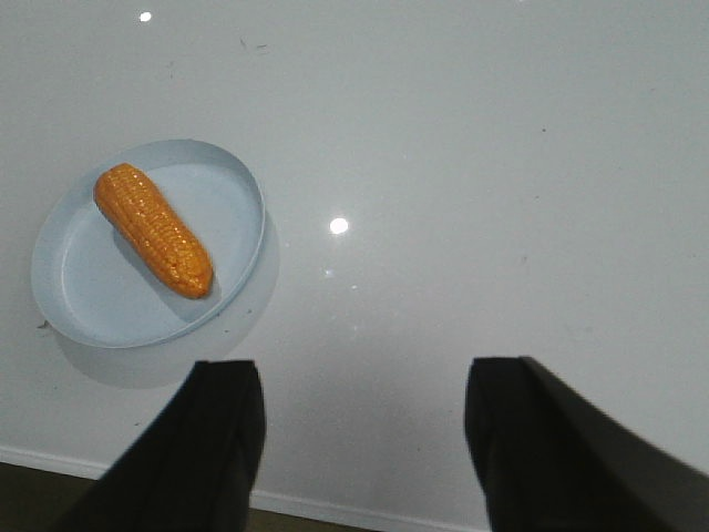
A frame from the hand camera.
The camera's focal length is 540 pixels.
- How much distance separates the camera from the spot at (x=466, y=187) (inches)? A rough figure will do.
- The spot at (x=466, y=187) sits about 16 inches away.
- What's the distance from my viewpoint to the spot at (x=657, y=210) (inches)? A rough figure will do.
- That's 15 inches.
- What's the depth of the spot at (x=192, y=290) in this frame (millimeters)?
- It's about 384 millimeters away.
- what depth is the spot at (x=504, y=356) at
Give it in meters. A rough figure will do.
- 0.35 meters, roughly.
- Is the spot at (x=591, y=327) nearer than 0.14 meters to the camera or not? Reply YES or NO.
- NO
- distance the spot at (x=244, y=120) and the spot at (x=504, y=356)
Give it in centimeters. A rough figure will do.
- Around 30 centimeters.
